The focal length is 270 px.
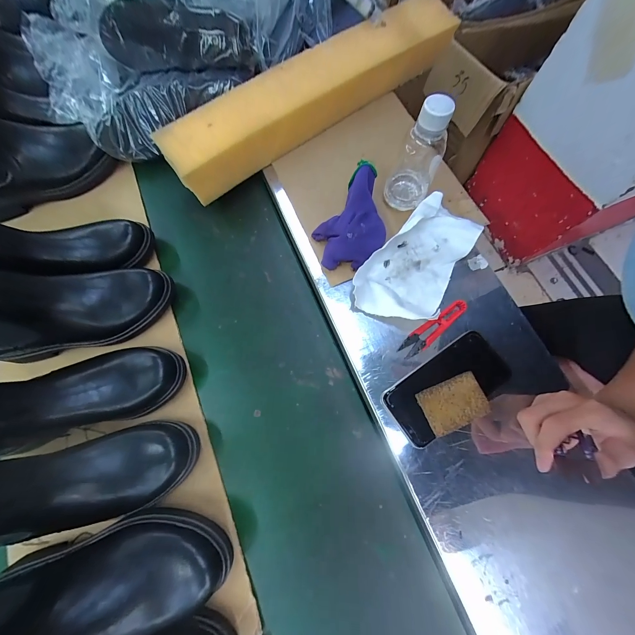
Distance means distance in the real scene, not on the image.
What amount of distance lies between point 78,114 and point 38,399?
0.419 m

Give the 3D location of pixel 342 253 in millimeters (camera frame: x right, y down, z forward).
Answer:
(32, -82, 350)

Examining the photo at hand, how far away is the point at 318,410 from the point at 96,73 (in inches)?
23.18

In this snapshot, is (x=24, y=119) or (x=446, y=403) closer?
(x=446, y=403)

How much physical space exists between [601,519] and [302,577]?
317 millimetres

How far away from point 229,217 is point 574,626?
0.611m

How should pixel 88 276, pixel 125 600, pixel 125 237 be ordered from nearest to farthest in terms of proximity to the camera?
pixel 125 600, pixel 88 276, pixel 125 237

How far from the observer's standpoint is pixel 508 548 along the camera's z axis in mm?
277

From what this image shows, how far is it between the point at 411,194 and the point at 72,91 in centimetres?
52.4

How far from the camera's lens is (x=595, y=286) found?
113.1 centimetres

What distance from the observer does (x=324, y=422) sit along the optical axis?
13.62 inches

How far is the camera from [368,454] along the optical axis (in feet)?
1.084

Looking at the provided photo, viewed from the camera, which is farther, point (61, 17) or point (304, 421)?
point (61, 17)

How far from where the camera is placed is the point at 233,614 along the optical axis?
0.289 m

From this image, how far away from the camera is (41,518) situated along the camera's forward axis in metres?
0.261

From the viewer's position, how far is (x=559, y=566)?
272 millimetres

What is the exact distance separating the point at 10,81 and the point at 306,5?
1.627ft

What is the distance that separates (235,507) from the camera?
322 mm

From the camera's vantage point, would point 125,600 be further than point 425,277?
No

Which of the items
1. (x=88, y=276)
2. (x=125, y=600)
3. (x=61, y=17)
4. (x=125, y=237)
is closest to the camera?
(x=125, y=600)

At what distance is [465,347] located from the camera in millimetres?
333

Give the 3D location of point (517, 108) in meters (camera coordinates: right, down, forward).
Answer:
(0.641, -0.668, 0.878)

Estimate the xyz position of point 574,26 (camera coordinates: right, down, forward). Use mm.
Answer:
(635, -721, 679)
